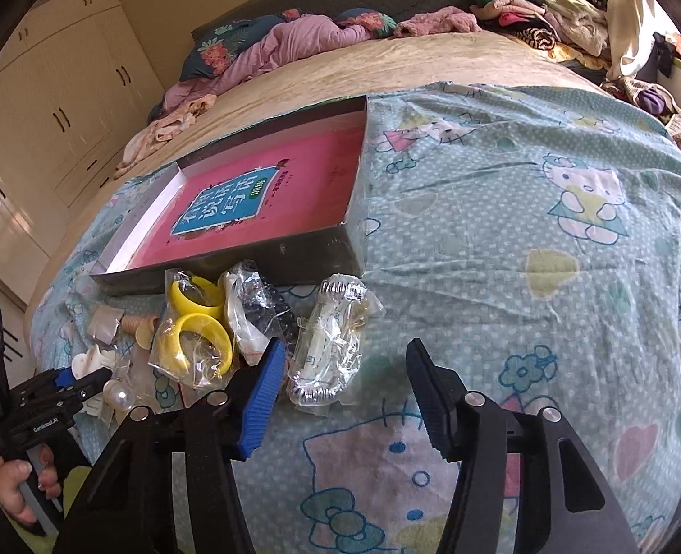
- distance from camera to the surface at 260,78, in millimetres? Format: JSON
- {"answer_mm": 1032}
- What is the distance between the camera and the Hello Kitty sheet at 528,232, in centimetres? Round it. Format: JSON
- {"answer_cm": 14}
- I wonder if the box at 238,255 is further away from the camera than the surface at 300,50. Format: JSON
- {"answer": false}
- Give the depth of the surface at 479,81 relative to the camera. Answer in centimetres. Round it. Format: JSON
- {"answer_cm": 34}
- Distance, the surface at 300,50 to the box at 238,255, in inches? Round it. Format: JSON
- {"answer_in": 57}
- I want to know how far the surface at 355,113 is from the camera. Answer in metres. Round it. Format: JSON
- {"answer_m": 0.28}
